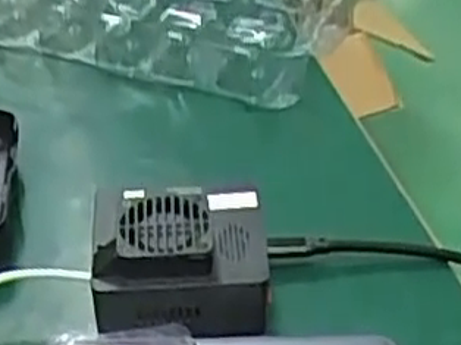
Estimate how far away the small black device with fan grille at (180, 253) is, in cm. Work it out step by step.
Endpoints: (91, 262), (269, 262)
Actual size ≈ 8.1 cm
Apparent size = 269 - 91 = 178 px
Focal length ≈ 950 px
Distance = focal length · actual size / apparent size = 950 · 8.1 / 178 = 43.2 cm
